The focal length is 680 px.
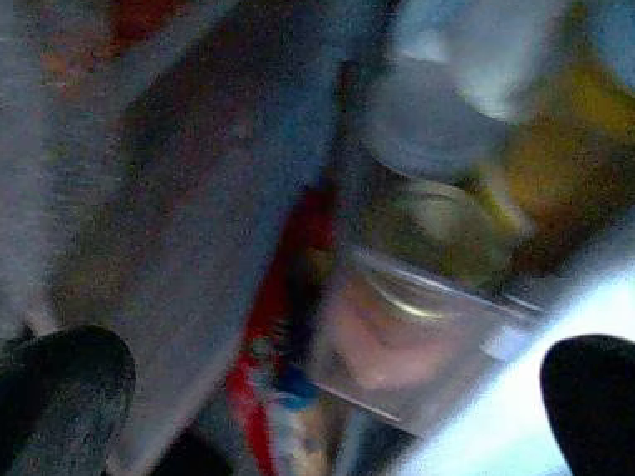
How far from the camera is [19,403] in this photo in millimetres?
68

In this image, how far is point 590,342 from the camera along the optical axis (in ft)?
0.325

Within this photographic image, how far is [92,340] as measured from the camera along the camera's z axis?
0.087 metres

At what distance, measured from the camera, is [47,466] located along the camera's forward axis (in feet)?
0.230
